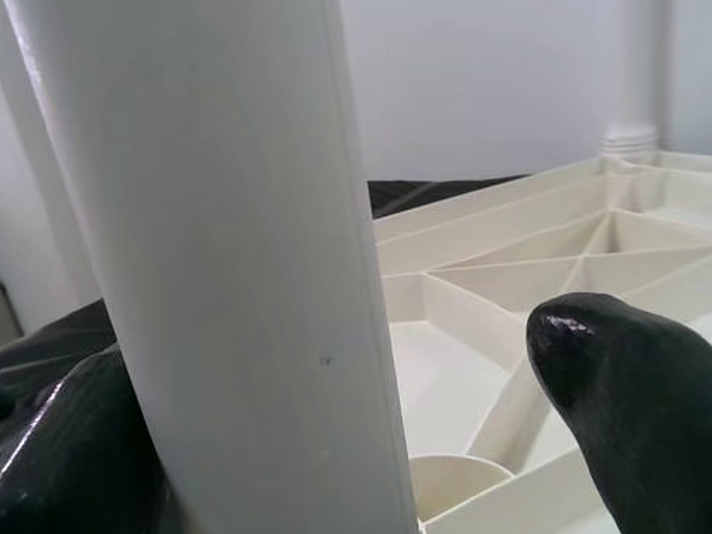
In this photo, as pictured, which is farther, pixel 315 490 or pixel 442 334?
pixel 442 334

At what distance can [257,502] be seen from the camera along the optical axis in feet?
0.223

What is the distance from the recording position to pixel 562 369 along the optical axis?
0.092 metres

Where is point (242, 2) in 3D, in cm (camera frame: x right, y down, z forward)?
(-1.1, -2.6, 5.6)

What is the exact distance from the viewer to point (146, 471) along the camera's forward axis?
0.223 feet

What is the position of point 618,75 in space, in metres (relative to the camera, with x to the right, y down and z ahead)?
(0.264, -0.193, 0.600)

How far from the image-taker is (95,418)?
0.208ft

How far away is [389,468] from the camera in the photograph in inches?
3.03

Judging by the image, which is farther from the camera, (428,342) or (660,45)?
(660,45)

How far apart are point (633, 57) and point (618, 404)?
1.998 ft

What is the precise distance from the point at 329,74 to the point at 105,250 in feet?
0.104

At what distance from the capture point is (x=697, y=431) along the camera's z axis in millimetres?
65

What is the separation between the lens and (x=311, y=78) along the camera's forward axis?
61mm

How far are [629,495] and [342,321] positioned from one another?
44 millimetres

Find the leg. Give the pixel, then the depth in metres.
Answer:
[233,264], 0.060 metres

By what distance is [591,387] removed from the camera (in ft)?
0.273
